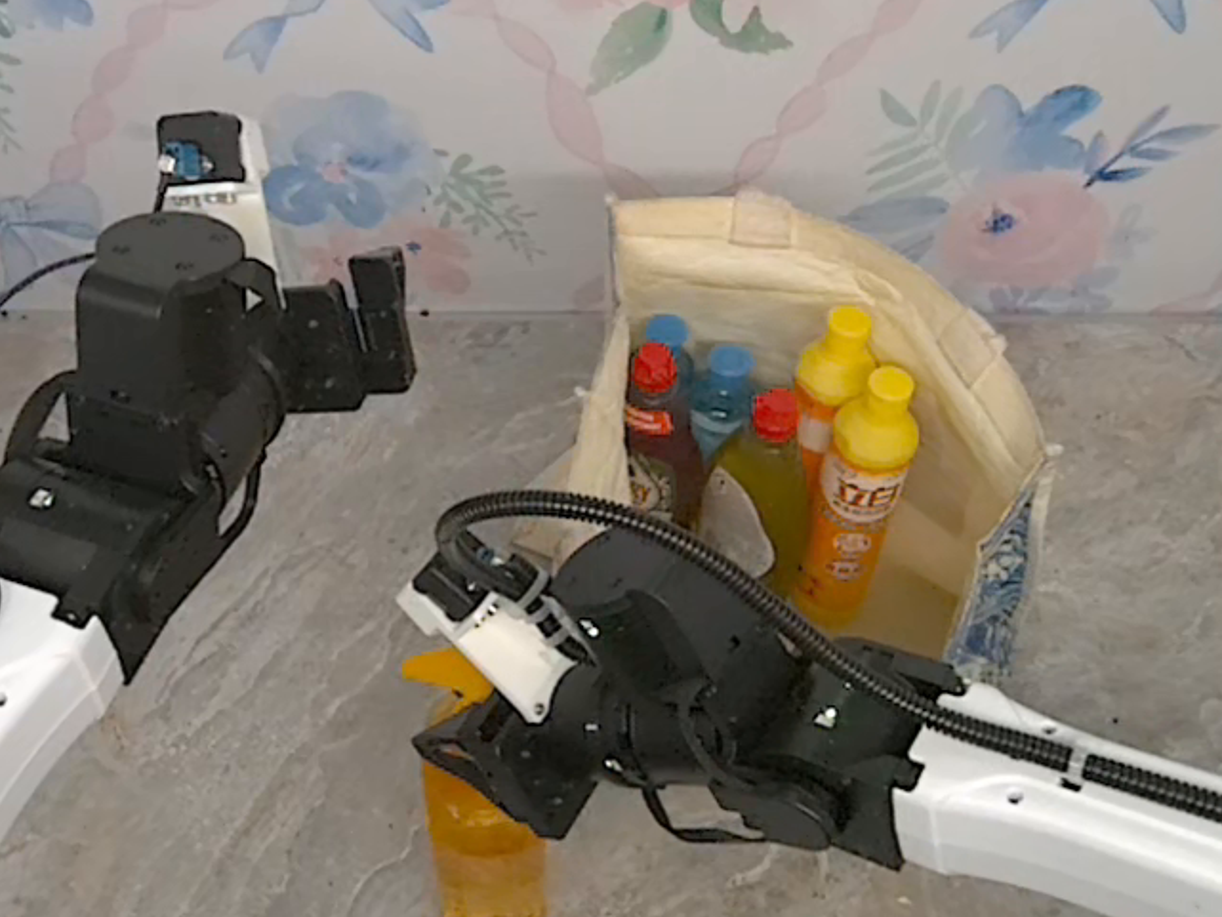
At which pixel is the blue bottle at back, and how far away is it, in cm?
(717, 397), 100.7 cm
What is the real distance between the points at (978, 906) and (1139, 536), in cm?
34.9
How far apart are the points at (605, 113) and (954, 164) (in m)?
0.291
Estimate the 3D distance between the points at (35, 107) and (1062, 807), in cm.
91.6
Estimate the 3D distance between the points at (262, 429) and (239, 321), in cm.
7.3
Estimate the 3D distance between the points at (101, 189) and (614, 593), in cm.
74.9
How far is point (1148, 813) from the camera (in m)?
0.499
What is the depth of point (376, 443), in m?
1.156
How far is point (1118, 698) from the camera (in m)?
1.007
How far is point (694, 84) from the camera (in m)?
1.094
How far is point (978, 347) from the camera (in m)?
0.837
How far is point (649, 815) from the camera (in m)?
0.688
